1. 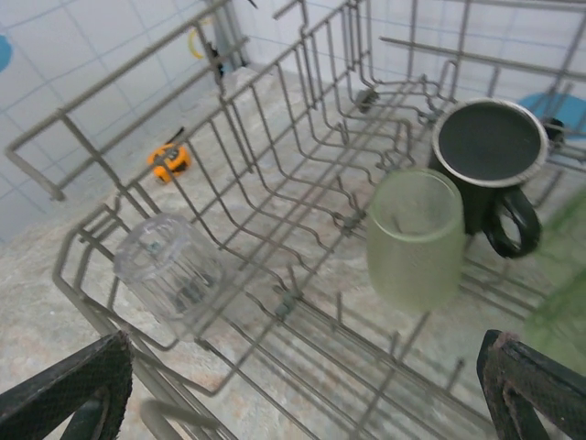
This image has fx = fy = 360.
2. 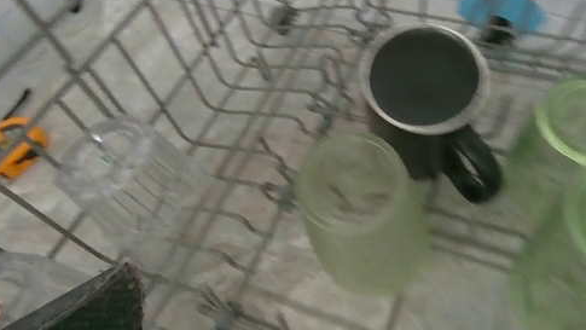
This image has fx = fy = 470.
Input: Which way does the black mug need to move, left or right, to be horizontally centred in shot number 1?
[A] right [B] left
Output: B
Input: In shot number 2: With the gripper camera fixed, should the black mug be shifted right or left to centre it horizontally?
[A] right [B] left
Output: B
